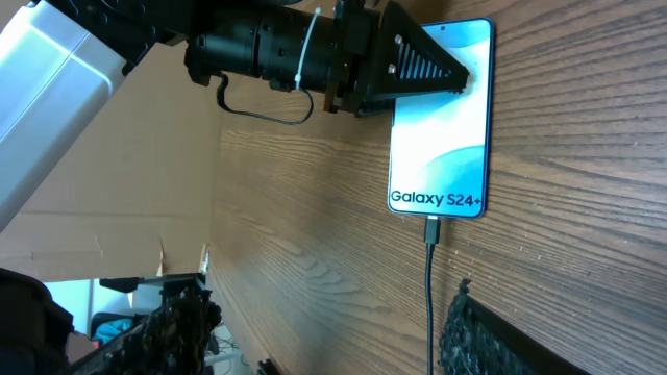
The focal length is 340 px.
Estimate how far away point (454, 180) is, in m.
0.274
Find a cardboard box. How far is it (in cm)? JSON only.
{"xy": [112, 222], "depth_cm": 73.5}
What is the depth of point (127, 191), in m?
0.747
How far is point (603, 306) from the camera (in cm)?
20.0
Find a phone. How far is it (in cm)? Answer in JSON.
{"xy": [441, 126], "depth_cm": 28.4}
